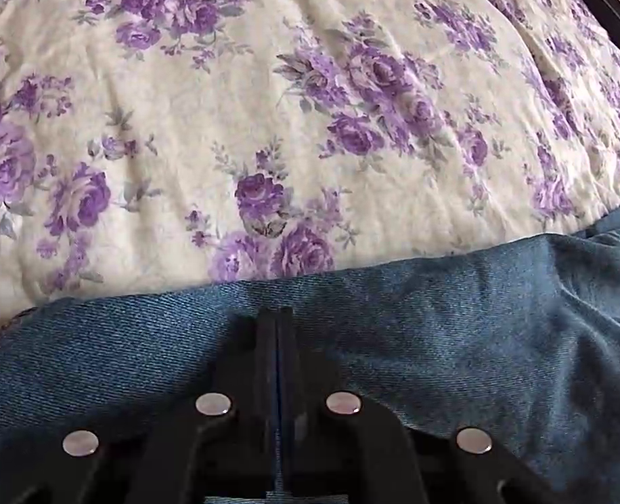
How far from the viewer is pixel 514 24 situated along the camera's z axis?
24.5 cm

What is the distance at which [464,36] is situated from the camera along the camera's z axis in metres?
0.201

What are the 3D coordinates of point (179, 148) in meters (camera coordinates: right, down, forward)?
(-0.042, -0.033, 0.126)

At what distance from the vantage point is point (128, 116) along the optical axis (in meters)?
0.121

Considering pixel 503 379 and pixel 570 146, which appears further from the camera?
pixel 570 146

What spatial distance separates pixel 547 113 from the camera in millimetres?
216

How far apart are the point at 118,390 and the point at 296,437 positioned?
0.147 ft

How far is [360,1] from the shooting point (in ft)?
0.578

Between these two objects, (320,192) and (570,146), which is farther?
(570,146)

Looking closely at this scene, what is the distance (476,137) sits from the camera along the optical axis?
178mm

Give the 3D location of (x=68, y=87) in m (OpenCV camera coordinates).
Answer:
(-0.080, -0.054, 0.114)

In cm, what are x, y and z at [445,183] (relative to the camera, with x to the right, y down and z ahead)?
(5.6, -2.7, 16.4)

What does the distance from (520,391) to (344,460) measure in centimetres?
9.3

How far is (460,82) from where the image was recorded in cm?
18.6

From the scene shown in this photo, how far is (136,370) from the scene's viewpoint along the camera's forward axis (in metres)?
0.090

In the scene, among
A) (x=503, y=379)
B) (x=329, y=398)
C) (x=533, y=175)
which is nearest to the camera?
(x=329, y=398)

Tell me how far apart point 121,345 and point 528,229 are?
17.6 centimetres

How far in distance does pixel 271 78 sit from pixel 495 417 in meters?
0.146

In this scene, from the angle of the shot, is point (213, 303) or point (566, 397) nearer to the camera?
point (213, 303)

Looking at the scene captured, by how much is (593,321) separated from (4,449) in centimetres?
21.4

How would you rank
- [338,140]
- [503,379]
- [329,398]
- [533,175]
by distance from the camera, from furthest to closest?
[533,175] → [338,140] → [503,379] → [329,398]

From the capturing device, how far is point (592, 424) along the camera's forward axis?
0.447ft

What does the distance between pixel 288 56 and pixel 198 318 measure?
0.108 metres
